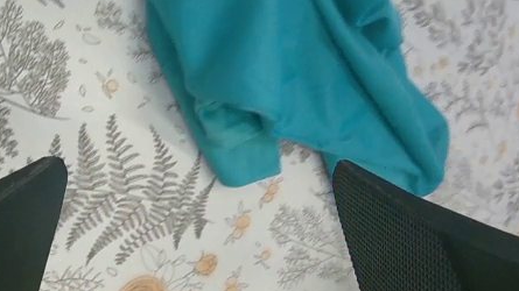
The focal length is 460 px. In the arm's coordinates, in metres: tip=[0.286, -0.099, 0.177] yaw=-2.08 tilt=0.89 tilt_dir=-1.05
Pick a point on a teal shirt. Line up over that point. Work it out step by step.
Teal shirt: at (290, 29)
Where the gripper would land: (63, 113)
Offset right in the image ≈ 0.145 m
Offset up in the image ≈ 0.052 m
Image right, in the arm's axes = (cos(yaw), sin(yaw)) = (cos(-2.08), sin(-2.08)) = (-0.487, -0.873)
Image up, in the arm's axes = (-sin(yaw), cos(yaw)) = (0.873, -0.487)
Move = offset right × image right + offset up × image up = 0.145 × (-0.487, -0.873) + 0.052 × (0.873, -0.487) = (-0.025, -0.152) m
New position = tip + move = (0.286, -0.099) + (-0.025, -0.152) = (0.261, -0.251) m
Distance to move = √((-0.025)² + (-0.152)²) = 0.154 m
Lined up already (within 0.02 m)? 0.154 ≥ 0.02, so no
